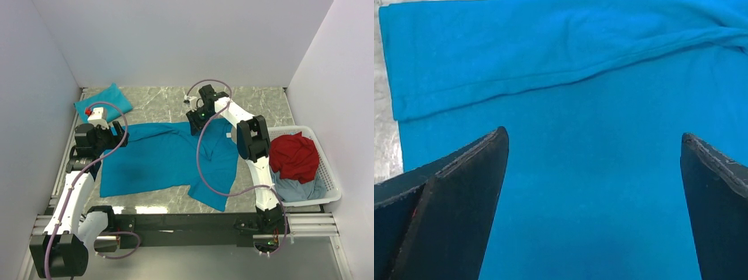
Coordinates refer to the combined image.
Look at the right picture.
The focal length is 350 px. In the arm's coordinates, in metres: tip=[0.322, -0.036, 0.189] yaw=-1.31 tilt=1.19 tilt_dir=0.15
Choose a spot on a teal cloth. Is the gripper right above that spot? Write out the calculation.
Teal cloth: at (618, 114)
Going straight down, the gripper lands at: (549, 173)
Offset right in the image: about 0.062 m
Offset up in the image: about 0.059 m
Image right, in the arm's axes = (cos(yaw), sin(yaw)) = (cos(-1.31), sin(-1.31)) = (0.258, -0.966)
Image up, in the arm's axes = (-sin(yaw), cos(yaw)) = (0.966, 0.258)
Move = offset right * image right + offset up * image up = 0.062 * (0.258, -0.966) + 0.059 * (0.966, 0.258) = (0.073, -0.045) m
Goal = tip + move = (0.322, -0.036) + (0.073, -0.045) = (0.395, -0.081) m
Length of the move = sqrt(0.073^2 + (-0.045)^2) = 0.086 m
Lined up (within 0.02 m)? 0.086 >= 0.02, so no
